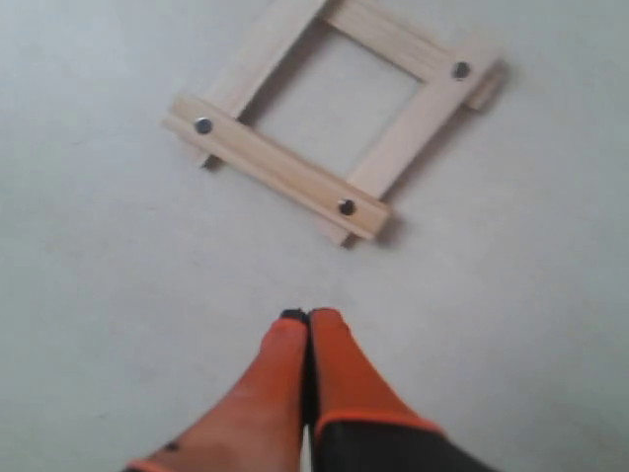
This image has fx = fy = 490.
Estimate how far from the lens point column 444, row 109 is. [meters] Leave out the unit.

0.21

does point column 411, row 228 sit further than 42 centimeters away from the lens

No.

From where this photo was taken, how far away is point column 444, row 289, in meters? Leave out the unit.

0.24

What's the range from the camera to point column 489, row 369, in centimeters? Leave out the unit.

24

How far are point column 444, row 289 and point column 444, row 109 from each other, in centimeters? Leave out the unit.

9

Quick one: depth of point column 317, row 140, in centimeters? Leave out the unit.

23

